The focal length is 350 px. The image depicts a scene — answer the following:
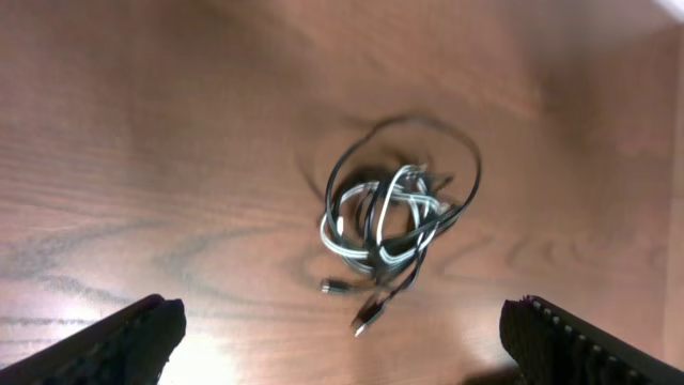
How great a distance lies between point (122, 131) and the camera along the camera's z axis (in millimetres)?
271

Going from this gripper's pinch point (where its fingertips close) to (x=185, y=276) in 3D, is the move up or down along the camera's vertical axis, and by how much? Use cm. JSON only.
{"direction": "down", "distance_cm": 3.8}

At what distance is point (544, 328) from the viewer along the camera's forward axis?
3.24 inches

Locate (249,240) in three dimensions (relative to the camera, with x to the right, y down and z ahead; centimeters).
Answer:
(-8.8, 4.4, 32.2)

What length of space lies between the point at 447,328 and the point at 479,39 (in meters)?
0.39

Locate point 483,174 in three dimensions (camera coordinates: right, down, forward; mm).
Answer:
(191, -25, 476)

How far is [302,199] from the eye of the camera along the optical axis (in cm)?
34.7

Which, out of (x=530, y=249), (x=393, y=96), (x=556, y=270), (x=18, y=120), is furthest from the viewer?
(x=556, y=270)

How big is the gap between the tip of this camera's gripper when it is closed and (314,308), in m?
0.28

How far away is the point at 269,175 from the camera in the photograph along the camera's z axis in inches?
12.99

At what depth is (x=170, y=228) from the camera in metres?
0.29

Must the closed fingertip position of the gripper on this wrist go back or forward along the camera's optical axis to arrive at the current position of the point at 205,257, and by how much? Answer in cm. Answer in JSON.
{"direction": "forward", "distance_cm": 20.9}

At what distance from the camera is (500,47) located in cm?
49.0

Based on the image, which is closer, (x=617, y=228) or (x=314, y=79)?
(x=314, y=79)

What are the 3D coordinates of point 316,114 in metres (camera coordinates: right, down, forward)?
(-0.028, -0.079, 0.352)

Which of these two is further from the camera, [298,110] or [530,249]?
[530,249]

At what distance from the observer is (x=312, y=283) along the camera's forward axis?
0.35 metres

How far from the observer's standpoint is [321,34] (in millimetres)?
353

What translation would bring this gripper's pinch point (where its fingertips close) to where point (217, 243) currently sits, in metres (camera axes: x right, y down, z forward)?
(-0.112, 0.011, 0.213)

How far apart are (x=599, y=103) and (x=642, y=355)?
72.0cm

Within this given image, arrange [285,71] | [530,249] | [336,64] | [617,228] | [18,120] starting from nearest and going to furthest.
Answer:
1. [18,120]
2. [285,71]
3. [336,64]
4. [530,249]
5. [617,228]

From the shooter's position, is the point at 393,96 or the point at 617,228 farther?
the point at 617,228

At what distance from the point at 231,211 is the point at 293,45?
0.17m

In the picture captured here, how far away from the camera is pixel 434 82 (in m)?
0.43

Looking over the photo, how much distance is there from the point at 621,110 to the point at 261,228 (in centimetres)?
73.1

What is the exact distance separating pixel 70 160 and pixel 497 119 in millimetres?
488

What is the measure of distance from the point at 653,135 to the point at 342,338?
2.663ft
